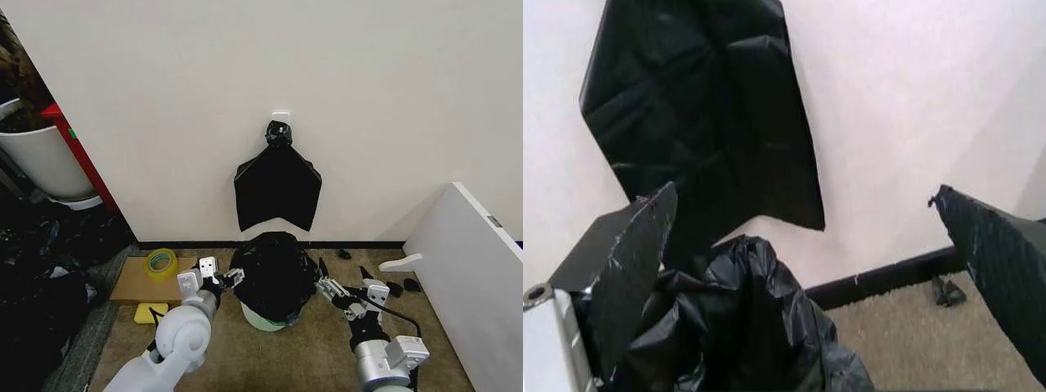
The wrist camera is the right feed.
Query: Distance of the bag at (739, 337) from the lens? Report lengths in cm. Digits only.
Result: 39.3
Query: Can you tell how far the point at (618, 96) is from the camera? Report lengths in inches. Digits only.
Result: 15.3
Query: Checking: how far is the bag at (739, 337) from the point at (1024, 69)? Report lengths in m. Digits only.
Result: 0.483
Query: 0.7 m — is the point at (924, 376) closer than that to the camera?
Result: Yep.
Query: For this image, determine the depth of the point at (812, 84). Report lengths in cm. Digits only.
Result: 44.1
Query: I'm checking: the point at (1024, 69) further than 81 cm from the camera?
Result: Nope.
